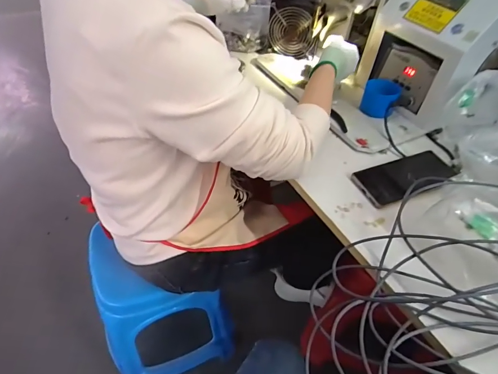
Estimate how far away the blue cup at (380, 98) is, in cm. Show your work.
Edges: (386, 79), (375, 117)
True size ~ 7.8 cm
Apparent size = sqrt((386 - 375)**2 + (117 - 79)**2) = 40 px
Focal length ~ 330 px
Distance from the camera = focal length * true size / apparent size = 330 * 7.8 / 40 = 64.3 cm
